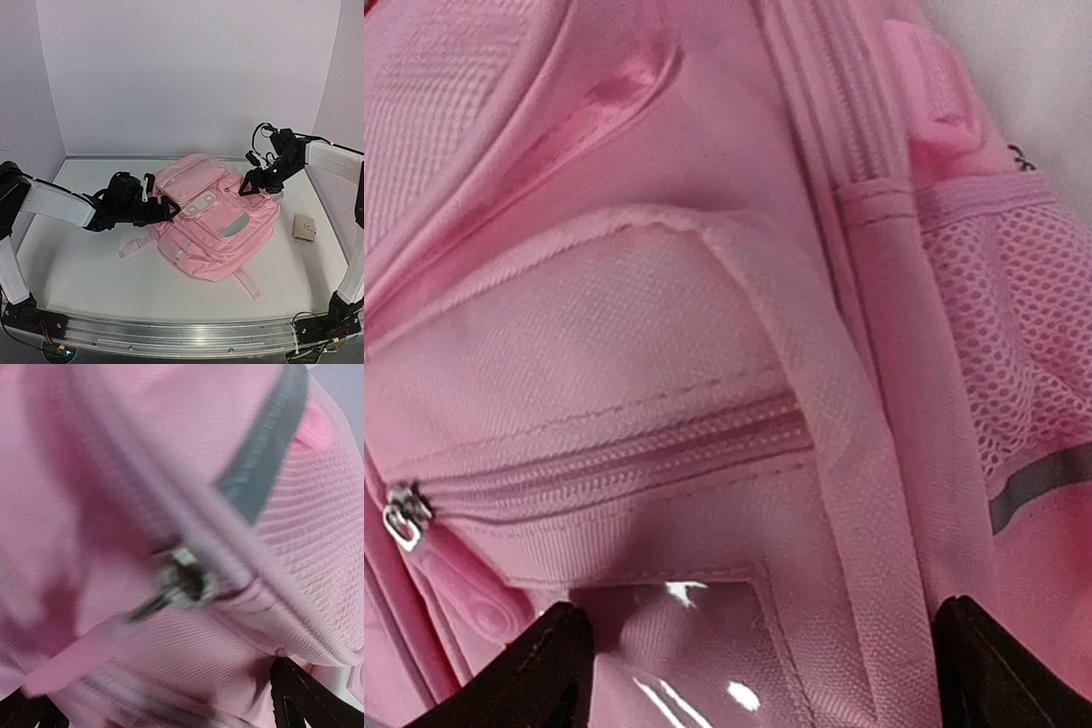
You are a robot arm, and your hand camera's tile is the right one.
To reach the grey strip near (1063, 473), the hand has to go right.
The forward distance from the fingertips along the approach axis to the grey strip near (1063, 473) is 1.5 inches.
